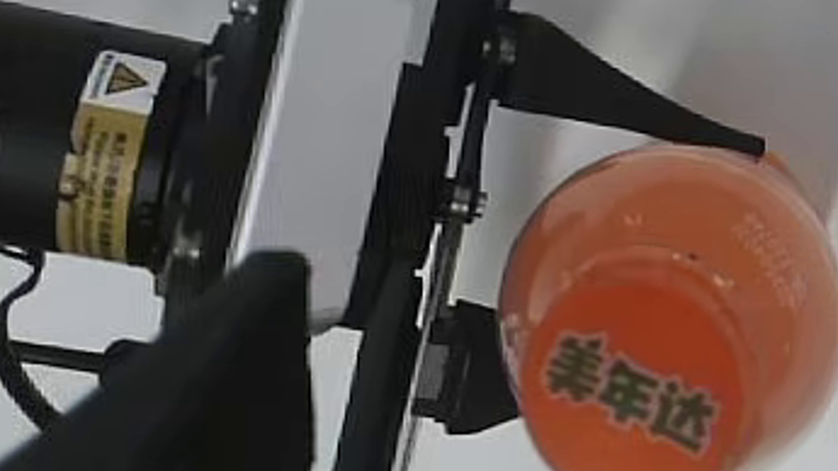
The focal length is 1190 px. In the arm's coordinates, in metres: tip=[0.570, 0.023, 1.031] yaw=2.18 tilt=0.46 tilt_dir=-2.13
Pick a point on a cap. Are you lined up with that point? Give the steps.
Cap: at (657, 377)
Going straight down, the gripper lands at: (626, 290)
Offset right in the picture ≈ 0.003 m
Offset up in the picture ≈ -0.011 m
Picture right, in the arm's axes = (cos(yaw), sin(yaw)) = (cos(2.18), sin(2.18)) = (-0.572, 0.820)
Picture up, in the arm's axes = (-sin(yaw), cos(yaw)) = (-0.820, -0.572)
Move = offset right * picture right + offset up * picture up = 0.003 * (-0.572, 0.820) + (-0.011) * (-0.820, -0.572) = (0.007, 0.009) m
Target = tip + move = (0.570, 0.023) + (0.007, 0.009) = (0.577, 0.032) m
Distance to move = sqrt(0.007^2 + 0.009^2) = 0.011 m
Lined up (within 0.02 m)? 0.011 < 0.02, so yes
